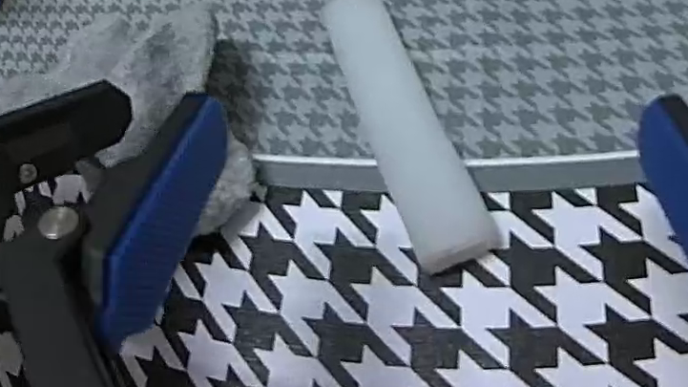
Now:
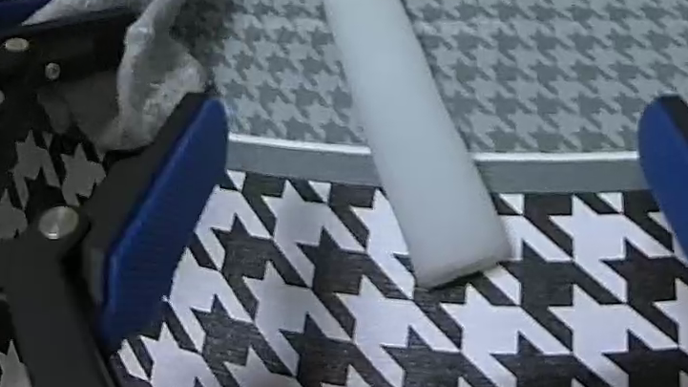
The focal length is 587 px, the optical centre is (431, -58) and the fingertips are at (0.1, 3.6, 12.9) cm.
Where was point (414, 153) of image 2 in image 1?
[413, 161]
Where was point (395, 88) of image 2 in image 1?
[395, 108]
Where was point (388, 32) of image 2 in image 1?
[388, 61]
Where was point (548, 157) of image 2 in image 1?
[530, 160]
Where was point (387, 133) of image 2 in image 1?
[390, 145]
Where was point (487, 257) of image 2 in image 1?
[479, 246]
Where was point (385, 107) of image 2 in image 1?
[387, 124]
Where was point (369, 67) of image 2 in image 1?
[372, 91]
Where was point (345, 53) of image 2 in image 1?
[351, 80]
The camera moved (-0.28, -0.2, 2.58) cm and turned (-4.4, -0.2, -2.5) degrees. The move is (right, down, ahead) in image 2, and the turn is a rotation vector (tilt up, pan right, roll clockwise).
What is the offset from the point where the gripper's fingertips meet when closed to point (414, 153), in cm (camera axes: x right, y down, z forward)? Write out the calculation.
Match in image 1: (413, 161)
Lens distortion: small
With the camera's turn undone = (413, 161) rotated by (4.4, 0.2, 2.5) degrees = (407, 110)
Shift in y = 110 − 153 = -43 px
Pixels from centre = 110 − (-58) = 168 px
Depth = (focal length × move down − pixels from centre × move ahead) / shift = (587 × (-0.2) − 168 × 2.58) / (-43) = (-117.4 − 433.44) / (-43) = -550.84 / (-43) = 12.8 cm
Right of the camera ≈ -0.4 cm
Down from the camera ≈ 4.8 cm
Offset = (right, down, depth) − fingertips = (-0.4, 4.8, 12.8) − (0.1, 3.6, 12.9) = (-0.5, 1.2, -0.1) cm
If I closed now, would that point be between the fingertips? maybe
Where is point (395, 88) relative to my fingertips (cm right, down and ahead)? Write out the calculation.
Match in image 1: (395, 108)
Lens distortion: small
With the camera's turn undone = (395, 108) rotated by (4.4, 0.2, 2.5) degrees = (392, 59)
Shift in y = 59 − 88 = -29 px
Pixels from centre = 59 − (-58) = 117 px
Depth = (focal length × move down − pixels from centre × move ahead) / shift = (587 × (-0.2) − 117 × 2.58) / (-29) = (-117.4 − 301.86) / (-29) = -419.26 / (-29) = 14.5 cm
Right of the camera = (x − centre x) × depth / focal length = (395 − 431) × 14.5 / 587 = -0.9 cm
Down from the camera = (y − centre y) × depth / focal length = (88 − (-58)) × 14.5 / 587 = 3.6 cm
Offset = (right, down, depth) − fingertips = (-0.9, 3.6, 14.5) − (0.1, 3.6, 12.9) = (-1.0, 0.0, 1.6) cm
If I closed now, would that point be between the fingertips? maybe
